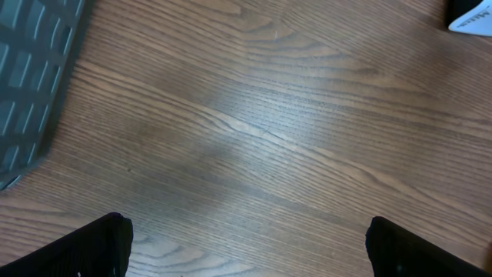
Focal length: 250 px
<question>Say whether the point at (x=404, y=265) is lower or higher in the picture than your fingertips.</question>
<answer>lower</answer>
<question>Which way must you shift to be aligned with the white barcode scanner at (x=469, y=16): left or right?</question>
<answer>right</answer>
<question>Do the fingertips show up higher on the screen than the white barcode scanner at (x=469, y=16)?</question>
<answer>no</answer>
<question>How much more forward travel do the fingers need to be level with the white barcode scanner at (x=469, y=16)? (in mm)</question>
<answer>256 millimetres</answer>
